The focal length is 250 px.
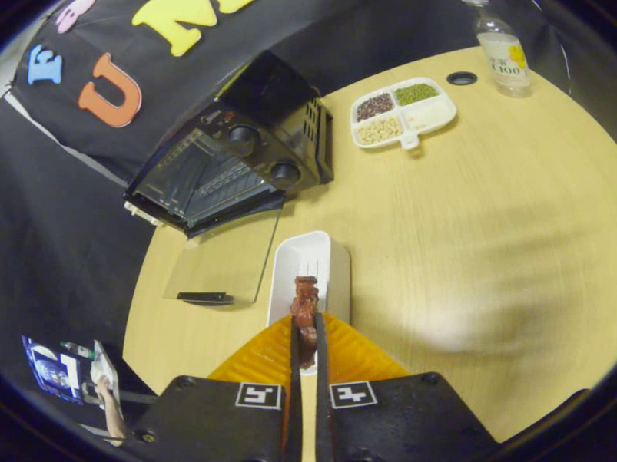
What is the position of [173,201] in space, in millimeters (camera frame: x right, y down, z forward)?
(-276, -66, 447)

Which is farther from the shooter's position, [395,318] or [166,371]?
[166,371]

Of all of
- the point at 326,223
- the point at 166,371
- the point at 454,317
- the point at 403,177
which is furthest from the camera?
the point at 166,371

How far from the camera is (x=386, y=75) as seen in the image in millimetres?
387

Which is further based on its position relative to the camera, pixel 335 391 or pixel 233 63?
pixel 233 63

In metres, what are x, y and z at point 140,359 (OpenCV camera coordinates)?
(-0.450, 0.410, 0.455)

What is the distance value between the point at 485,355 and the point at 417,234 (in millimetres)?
160

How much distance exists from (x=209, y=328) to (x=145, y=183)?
0.328m

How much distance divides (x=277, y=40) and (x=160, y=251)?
2.378ft

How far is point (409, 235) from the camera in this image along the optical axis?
243 mm

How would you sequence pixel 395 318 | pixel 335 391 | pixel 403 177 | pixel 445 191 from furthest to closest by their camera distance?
1. pixel 403 177
2. pixel 445 191
3. pixel 395 318
4. pixel 335 391

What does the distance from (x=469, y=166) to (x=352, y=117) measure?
8.57 inches

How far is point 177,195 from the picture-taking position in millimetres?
459

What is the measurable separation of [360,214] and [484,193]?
148 mm

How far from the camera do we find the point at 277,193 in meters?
0.345

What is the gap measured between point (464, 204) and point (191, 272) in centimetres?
46.7

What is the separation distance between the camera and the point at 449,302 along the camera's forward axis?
0.617 feet

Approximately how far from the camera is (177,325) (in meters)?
0.405

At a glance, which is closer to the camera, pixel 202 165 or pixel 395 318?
pixel 395 318

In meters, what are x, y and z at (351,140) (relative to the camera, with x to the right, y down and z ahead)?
(0.066, -0.158, 0.353)

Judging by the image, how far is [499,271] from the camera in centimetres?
17.1

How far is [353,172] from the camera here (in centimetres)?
32.3

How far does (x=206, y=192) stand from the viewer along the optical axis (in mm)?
480
